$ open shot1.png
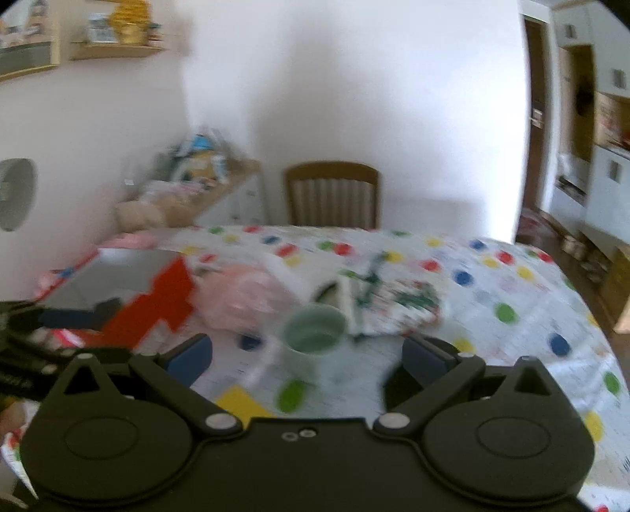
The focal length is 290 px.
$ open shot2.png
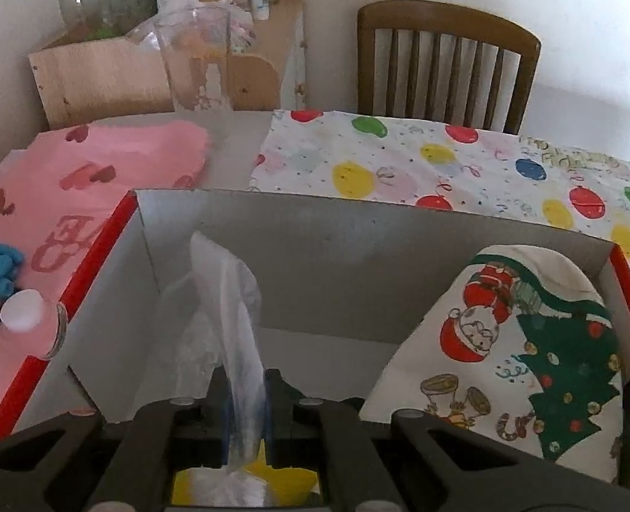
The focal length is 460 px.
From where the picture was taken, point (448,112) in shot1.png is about 39.4in away.
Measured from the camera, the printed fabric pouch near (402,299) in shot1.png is 16.1in away.
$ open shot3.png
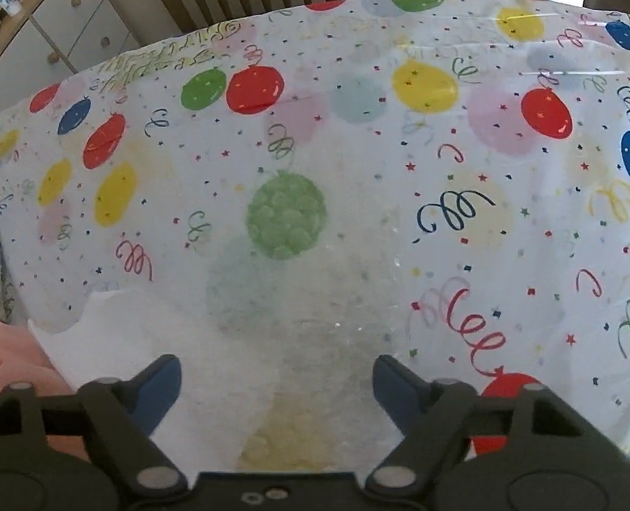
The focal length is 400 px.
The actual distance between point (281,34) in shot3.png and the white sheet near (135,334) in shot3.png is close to 9.5in.
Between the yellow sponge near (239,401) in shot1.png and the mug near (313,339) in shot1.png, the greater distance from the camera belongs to the mug.
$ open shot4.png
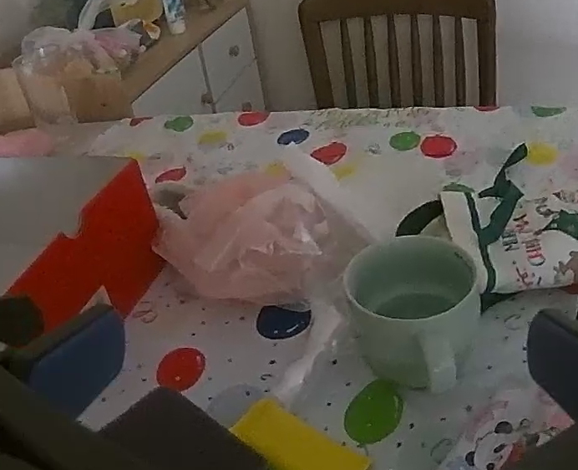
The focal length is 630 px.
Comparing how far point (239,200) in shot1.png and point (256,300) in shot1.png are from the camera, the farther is point (239,200) in shot1.png.
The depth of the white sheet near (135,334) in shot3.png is 7.7in.
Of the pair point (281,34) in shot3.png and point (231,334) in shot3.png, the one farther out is point (281,34) in shot3.png.
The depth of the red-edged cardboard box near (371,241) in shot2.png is 9.4in.
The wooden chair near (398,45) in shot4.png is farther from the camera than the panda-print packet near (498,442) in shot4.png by 38.8in.
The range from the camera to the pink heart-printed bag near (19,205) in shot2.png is 14.5in.
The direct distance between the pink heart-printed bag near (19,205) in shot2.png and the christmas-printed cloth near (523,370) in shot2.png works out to 16.9in.
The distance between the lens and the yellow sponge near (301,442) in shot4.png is 14.3in.
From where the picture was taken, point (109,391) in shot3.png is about 3.4in away.
